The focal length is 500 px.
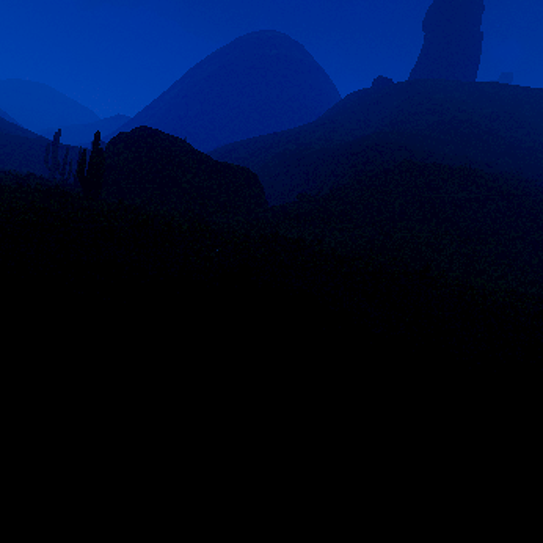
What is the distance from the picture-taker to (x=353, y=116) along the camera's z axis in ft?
248

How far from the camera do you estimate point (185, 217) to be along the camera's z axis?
21.7m

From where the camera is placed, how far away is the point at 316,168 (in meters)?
49.7

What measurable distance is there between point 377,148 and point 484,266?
77.8 feet

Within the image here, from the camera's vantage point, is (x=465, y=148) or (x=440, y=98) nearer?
(x=465, y=148)

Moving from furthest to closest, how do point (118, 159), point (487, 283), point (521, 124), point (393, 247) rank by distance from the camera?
1. point (521, 124)
2. point (118, 159)
3. point (393, 247)
4. point (487, 283)

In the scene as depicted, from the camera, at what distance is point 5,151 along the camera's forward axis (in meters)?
64.2

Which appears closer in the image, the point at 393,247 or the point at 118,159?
the point at 393,247

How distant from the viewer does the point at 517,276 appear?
941 inches

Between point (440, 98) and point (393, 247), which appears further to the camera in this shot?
point (440, 98)

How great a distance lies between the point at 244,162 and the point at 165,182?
37.9 m

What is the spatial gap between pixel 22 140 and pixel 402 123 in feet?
165

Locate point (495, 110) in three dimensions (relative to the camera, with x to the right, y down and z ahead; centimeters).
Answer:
(2810, -2033, 6494)

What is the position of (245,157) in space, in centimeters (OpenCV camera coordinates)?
(-362, -1561, 6852)

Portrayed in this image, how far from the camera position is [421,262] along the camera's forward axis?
2188cm

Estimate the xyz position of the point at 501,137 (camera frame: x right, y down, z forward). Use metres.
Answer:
(25.68, -15.08, 57.82)

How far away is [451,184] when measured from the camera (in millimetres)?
33766

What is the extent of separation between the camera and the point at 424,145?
50.8m

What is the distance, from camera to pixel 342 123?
2891 inches

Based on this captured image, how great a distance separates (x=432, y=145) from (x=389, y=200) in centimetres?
2438

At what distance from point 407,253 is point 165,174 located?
14803mm

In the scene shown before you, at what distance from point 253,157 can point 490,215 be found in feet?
130

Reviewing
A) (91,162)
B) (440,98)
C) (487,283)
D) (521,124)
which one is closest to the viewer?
(487,283)
